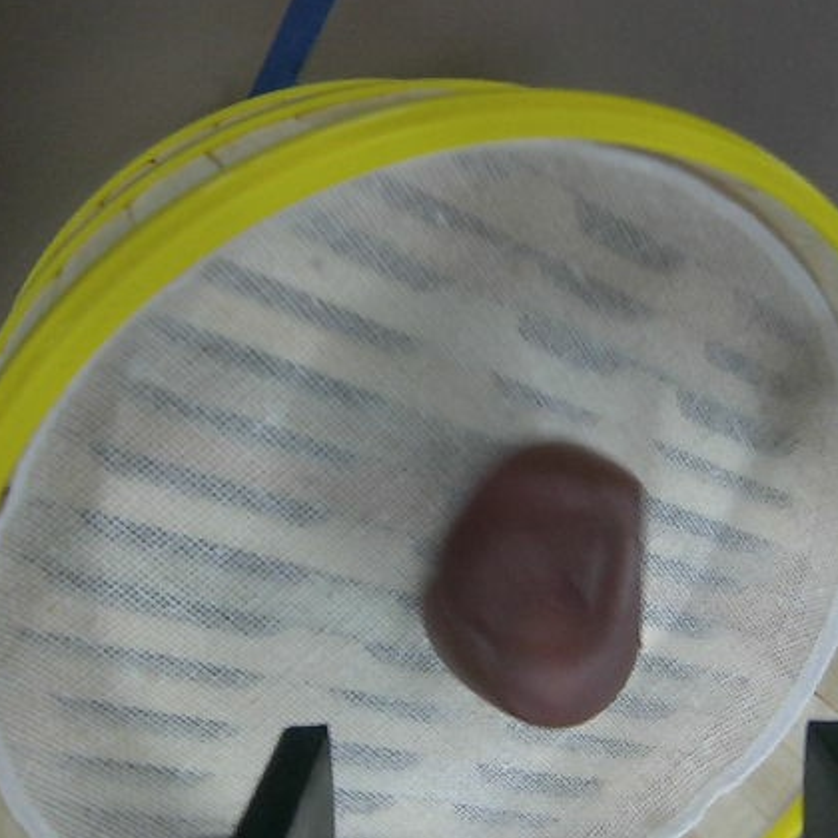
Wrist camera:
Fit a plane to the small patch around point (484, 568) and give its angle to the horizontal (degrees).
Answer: 30 degrees
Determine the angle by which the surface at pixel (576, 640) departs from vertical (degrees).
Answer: 79 degrees
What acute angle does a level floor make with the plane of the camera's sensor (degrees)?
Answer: 28 degrees
